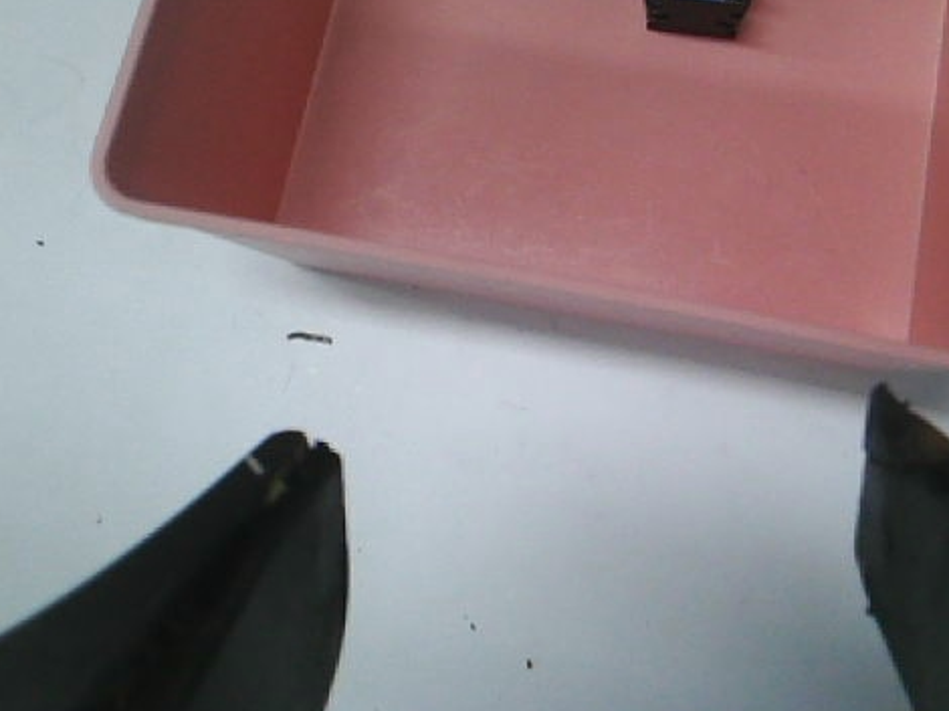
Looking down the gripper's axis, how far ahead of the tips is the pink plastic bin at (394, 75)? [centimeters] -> About 25.6 centimeters.
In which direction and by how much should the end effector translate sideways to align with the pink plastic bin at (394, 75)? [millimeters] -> Left by 70 millimeters.
